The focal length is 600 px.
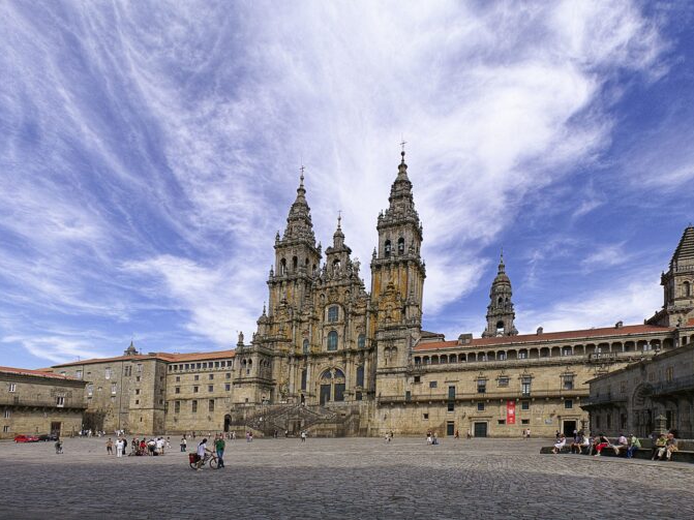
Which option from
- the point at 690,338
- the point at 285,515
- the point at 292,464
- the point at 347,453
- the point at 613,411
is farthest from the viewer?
the point at 690,338

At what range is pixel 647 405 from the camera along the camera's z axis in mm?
37593

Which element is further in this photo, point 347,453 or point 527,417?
point 527,417

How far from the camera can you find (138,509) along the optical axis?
12.6 m

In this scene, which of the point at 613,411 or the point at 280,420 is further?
the point at 280,420

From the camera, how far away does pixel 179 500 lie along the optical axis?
1395cm

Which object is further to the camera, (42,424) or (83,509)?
(42,424)

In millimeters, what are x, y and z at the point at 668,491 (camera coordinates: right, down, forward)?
(8232, 5944, 15542)

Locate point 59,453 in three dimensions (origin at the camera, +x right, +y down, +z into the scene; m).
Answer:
(-18.04, 12.14, 36.83)

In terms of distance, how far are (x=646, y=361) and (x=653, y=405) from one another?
273 cm

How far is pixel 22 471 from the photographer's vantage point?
74.0ft

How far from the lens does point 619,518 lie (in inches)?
451

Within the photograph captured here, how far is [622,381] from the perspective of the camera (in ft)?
138

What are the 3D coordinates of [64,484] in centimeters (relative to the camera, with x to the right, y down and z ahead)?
(-852, 677, 1771)

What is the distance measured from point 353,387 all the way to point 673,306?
38718mm

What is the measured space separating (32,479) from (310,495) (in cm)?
1072

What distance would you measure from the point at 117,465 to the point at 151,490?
37.3ft

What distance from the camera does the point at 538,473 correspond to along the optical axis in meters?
20.5

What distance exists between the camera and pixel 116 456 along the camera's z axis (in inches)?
1328

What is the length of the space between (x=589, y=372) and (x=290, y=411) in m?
31.7

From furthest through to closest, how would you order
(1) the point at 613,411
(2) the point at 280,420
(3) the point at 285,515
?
(2) the point at 280,420
(1) the point at 613,411
(3) the point at 285,515

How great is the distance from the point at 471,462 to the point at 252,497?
14.2 meters

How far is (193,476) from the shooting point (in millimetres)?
20794
